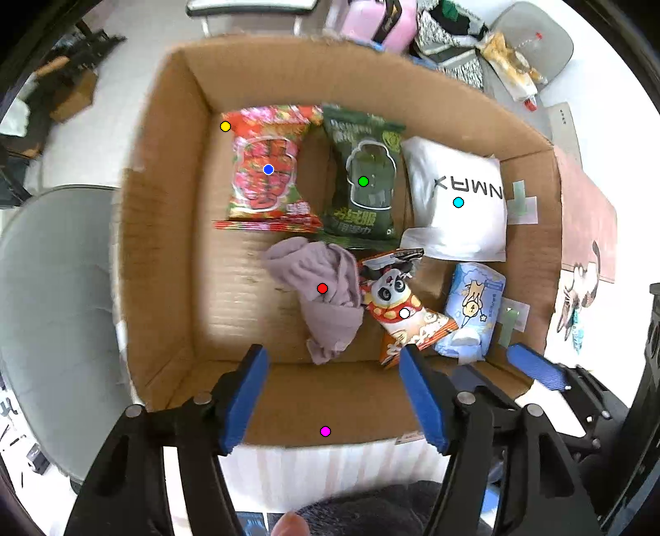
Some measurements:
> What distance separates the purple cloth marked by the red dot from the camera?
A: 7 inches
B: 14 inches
A
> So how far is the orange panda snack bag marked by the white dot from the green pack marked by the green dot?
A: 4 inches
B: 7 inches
A
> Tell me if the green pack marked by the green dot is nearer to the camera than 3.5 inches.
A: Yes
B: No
B
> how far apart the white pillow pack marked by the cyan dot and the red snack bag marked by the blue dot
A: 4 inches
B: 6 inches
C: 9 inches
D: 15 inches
B
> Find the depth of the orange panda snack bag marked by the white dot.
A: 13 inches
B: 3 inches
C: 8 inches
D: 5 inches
C
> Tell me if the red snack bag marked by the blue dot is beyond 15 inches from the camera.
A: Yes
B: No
B
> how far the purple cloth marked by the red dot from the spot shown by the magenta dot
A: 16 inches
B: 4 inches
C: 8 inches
B
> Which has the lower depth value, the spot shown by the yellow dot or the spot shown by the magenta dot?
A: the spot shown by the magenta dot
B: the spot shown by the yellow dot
A
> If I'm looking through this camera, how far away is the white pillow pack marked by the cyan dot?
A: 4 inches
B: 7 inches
B
